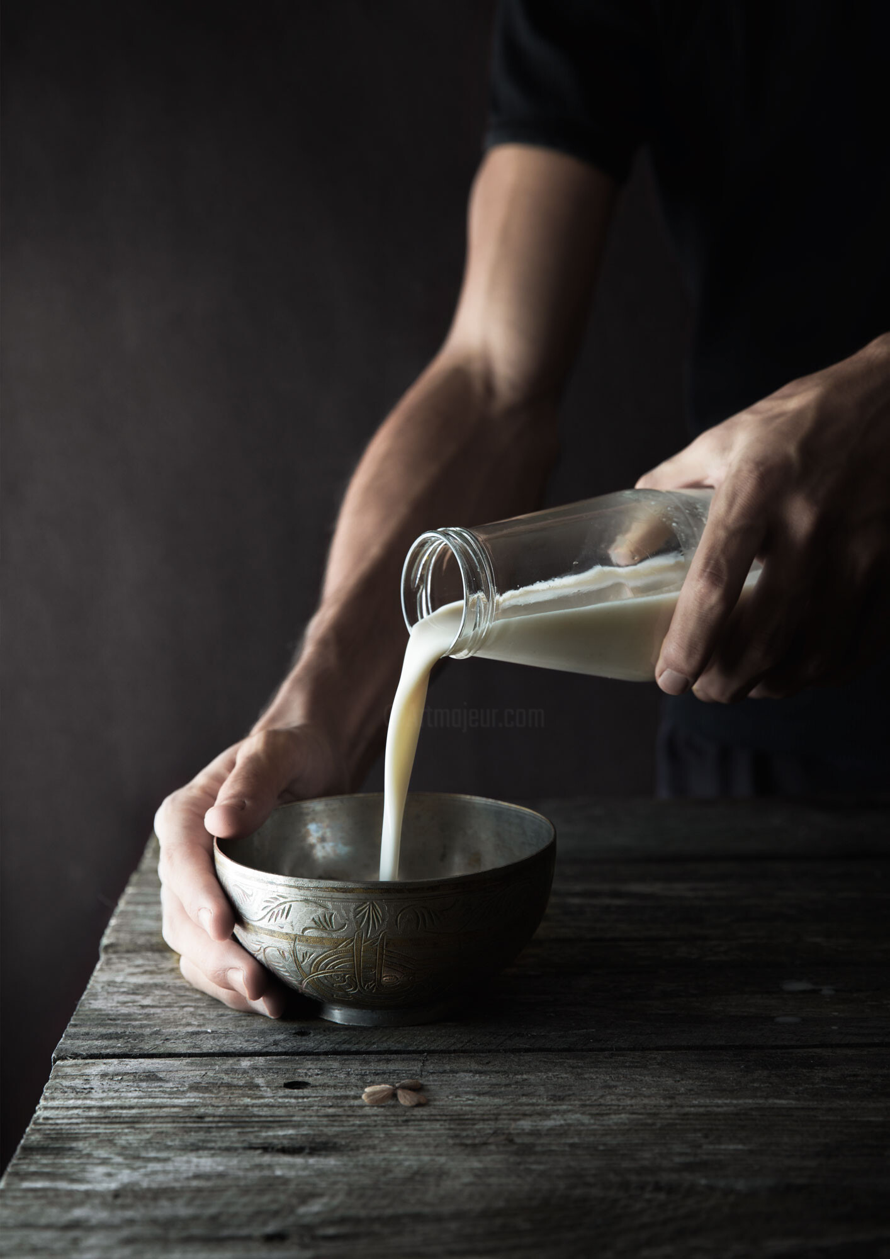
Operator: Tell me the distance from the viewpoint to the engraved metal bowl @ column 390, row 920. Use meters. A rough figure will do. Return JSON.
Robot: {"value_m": 0.67}
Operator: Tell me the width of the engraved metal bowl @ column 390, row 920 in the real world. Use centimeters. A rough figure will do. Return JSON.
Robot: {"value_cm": 13}
